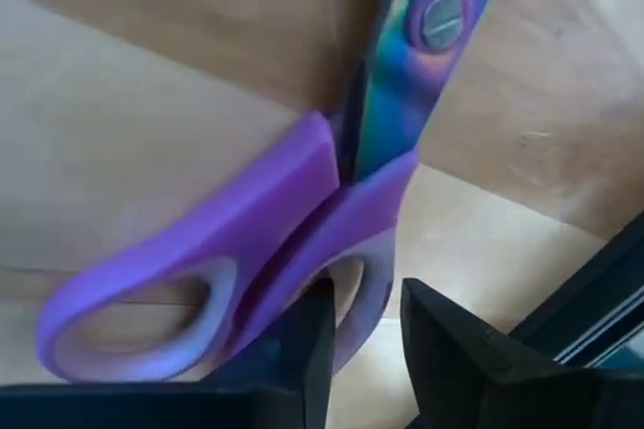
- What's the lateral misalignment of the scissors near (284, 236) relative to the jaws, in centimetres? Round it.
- 2 cm to the left
